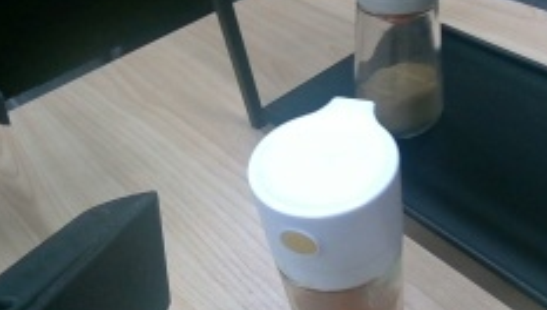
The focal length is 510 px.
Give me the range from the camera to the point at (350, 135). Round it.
24 centimetres

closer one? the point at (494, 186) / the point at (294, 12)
the point at (494, 186)

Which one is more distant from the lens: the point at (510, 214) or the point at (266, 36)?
the point at (266, 36)

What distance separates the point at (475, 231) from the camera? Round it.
34 centimetres

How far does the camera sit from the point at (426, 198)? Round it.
37 centimetres

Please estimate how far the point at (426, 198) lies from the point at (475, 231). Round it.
4 centimetres

